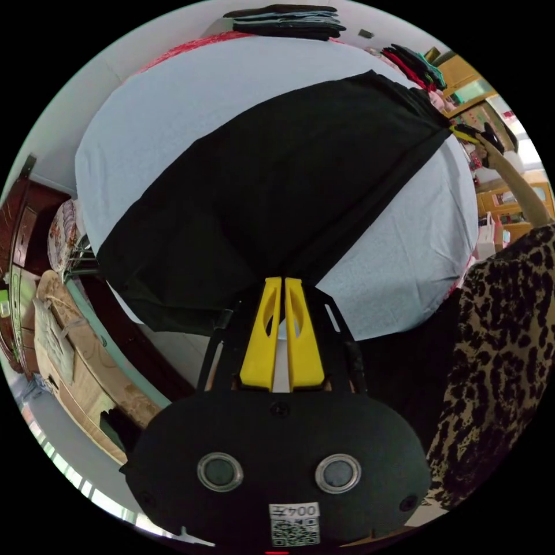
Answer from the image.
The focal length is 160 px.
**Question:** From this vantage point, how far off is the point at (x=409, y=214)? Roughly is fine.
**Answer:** In camera coordinates, the point at (x=409, y=214) has a depth of 19 centimetres.

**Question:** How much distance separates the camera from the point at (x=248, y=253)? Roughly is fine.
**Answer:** Looking through the camera, the point at (x=248, y=253) is about 16 centimetres away.

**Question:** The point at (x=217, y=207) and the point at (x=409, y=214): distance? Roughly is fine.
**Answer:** Measured in 3D, the distance from the point at (x=217, y=207) to the point at (x=409, y=214) is 27 centimetres.

